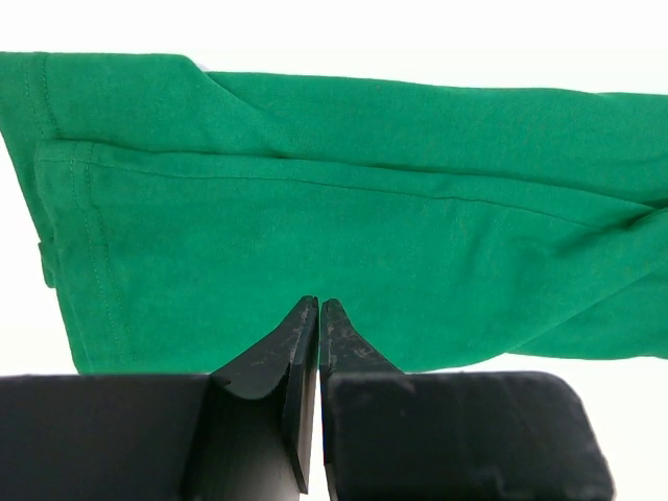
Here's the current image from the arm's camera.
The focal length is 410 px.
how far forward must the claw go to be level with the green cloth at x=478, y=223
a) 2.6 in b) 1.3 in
a
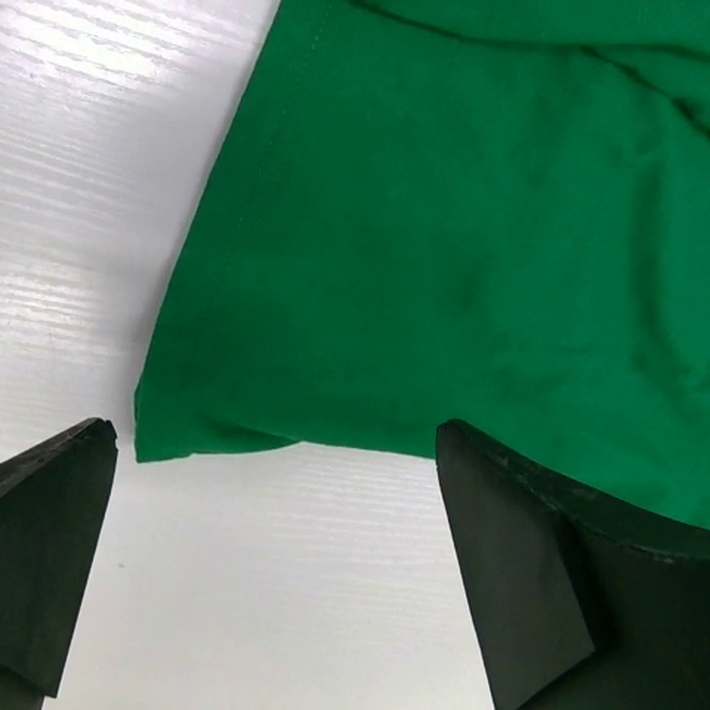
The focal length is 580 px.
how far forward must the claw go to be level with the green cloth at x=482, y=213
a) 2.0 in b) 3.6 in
b
